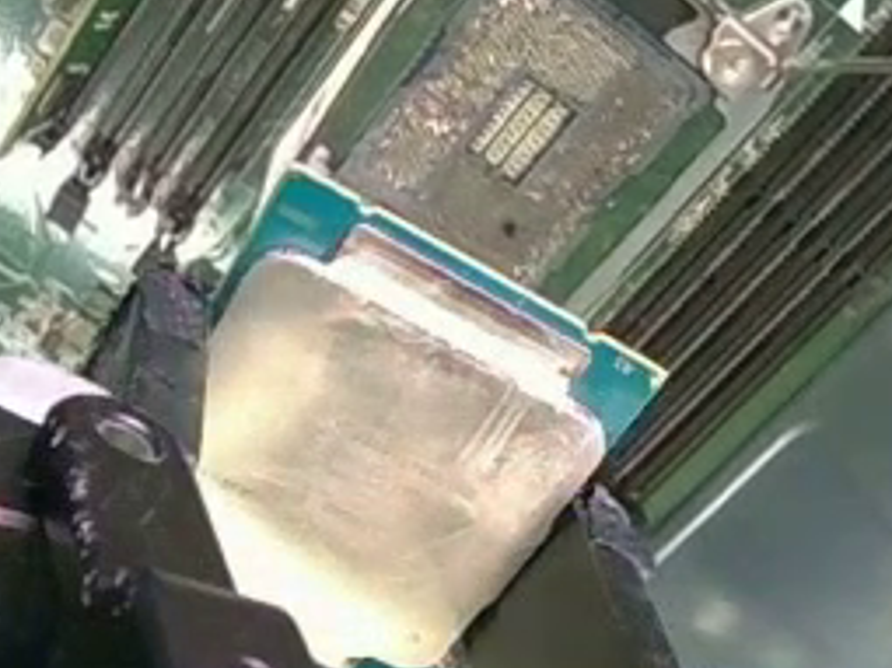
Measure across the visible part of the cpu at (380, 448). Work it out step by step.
Actual size ≈ 4.2 cm
Opposite edges: (208, 346), (539, 543)
Apparent size = sqrt((539 - 208)^2 + (543 - 346)^2) = 385 px
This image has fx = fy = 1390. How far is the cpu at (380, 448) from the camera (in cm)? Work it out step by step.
Depth = focal length * actual size / apparent size = 1390 * 4.2 / 385 = 15.2 cm
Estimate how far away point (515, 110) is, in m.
0.28
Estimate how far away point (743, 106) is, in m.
0.28
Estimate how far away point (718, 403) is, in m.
0.31
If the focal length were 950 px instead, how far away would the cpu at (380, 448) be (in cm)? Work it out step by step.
Depth = focal length * actual size / apparent size = 950 * 4.2 / 385 = 10.4 cm
